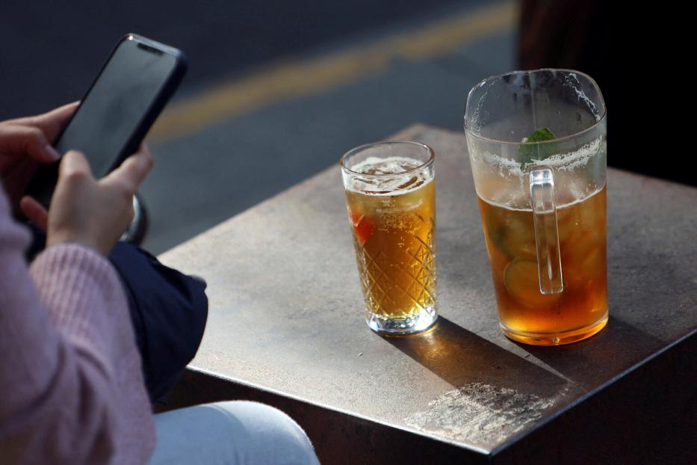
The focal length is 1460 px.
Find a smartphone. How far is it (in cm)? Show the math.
Position in the image: (116, 108)
Endpoints: (39, 201), (168, 47)
Span in the image = √((168 − 39)² + (201 − 47)²) = 201 px
True span ≈ 14.0 cm
Distance = focal length × true span / span in the image = 1460 × 14.0 / 201 = 101.7 cm
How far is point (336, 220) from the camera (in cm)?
132.1
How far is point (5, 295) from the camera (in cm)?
80.6
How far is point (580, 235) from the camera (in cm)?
102.5
